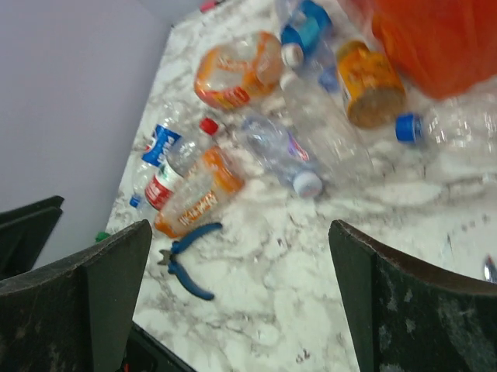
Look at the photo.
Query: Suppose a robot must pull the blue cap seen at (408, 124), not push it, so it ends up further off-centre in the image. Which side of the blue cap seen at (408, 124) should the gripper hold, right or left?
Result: right
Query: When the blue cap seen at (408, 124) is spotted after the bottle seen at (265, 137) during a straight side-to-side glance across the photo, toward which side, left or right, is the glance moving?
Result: right
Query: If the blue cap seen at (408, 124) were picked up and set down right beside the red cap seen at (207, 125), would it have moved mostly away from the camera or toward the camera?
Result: away from the camera
